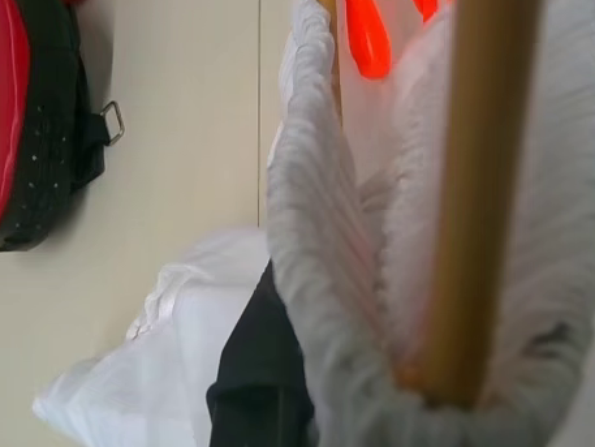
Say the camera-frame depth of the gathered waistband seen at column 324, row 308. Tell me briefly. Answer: I'd estimate 0.077 m.
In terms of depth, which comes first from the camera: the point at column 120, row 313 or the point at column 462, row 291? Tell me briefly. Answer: Should be the point at column 462, row 291.
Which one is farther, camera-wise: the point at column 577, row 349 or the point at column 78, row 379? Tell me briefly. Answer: the point at column 78, row 379
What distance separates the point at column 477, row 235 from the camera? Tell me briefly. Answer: Depth: 0.086 m.
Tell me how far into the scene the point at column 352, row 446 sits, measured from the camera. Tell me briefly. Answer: 0.069 m, roughly.
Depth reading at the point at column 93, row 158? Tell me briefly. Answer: Approximately 0.392 m.
